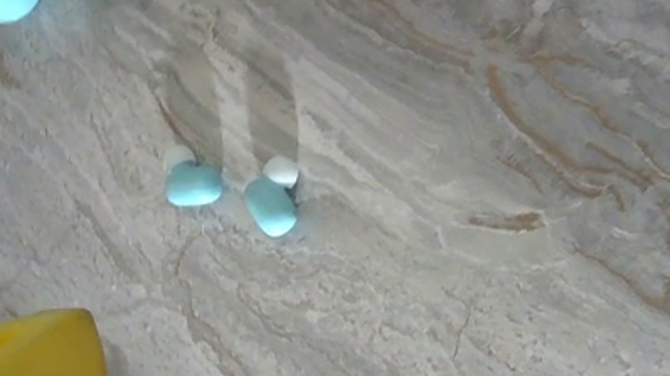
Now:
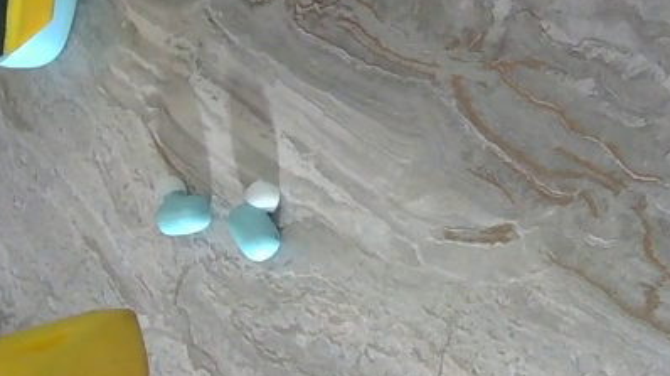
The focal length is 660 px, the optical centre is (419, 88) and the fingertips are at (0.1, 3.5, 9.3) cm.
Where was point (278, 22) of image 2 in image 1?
out of view
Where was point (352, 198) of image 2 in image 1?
[375, 178]
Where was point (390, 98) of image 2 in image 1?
[421, 83]
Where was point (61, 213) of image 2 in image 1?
[50, 175]
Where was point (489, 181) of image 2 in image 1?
[517, 170]
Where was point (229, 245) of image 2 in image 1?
[239, 218]
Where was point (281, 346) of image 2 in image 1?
[290, 321]
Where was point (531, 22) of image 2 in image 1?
[570, 20]
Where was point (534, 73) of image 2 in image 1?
[570, 69]
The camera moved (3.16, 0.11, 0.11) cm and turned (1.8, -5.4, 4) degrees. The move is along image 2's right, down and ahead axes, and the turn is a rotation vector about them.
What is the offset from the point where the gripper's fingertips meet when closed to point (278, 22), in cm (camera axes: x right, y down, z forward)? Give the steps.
In image 1: out of view, so can't triangulate
Depth ≈ 24.4 cm
Right of the camera = (x - centre x) · depth / focal length = (278 - 419) · 24.4 / 660 = -5.2 cm
Down from the camera = (y - centre y) · depth / focal length = (22 - 88) · 24.4 / 660 = -2.4 cm
Offset = (right, down, depth) - fingertips = (-5.2, -2.4, 24.4) - (0.1, 3.5, 9.3) = (-5.3, -5.9, 15.1) cm
Between the fingers? no
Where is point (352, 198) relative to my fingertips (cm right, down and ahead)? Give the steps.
In image 1: (375, 178)
Lens distortion: small
Corrected for the turn = (375, 178) rotated by (-1.8, 5.4, -4) degrees = (444, 200)
Disparity in x = 444 - 352 = 92 px
Pixels from centre = 444 - 419 = 25 px
Depth = (focal length · move right - pixels from centre · move ahead) / disparity = (660 · 3.16 - 25 · 0.11) / 92 = (2085.6 - 2.75) / 92 = 2082.85 / 92 = 22.6 cm
Right of the camera = (x - centre x) · depth / focal length = (352 - 419) · 22.6 / 660 = -2.3 cm
Down from the camera = (y - centre y) · depth / focal length = (198 - 88) · 22.6 / 660 = 3.8 cm
Offset = (right, down, depth) - fingertips = (-2.3, 3.8, 22.6) - (0.1, 3.5, 9.3) = (-2.4, 0.3, 13.3) cm
Between the fingers? no
